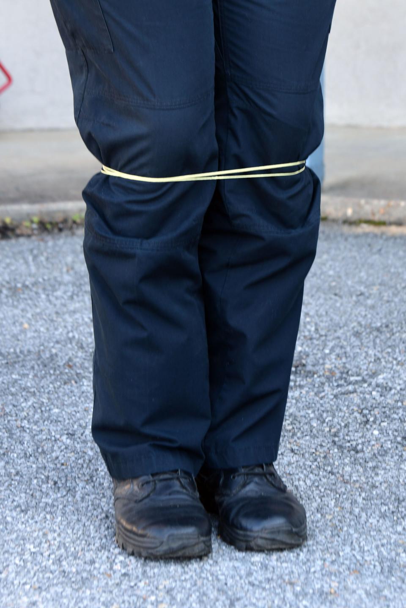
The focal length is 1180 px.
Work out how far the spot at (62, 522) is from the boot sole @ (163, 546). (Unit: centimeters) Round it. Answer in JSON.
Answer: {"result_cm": 17}
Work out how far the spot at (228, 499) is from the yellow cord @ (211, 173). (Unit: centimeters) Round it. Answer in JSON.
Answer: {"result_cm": 42}
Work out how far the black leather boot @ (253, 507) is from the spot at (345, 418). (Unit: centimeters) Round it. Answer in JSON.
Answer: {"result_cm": 43}
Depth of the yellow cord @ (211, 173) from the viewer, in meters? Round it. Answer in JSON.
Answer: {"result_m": 1.43}
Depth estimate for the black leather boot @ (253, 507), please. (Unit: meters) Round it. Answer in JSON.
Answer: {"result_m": 1.48}
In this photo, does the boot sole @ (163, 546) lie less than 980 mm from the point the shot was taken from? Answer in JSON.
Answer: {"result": false}
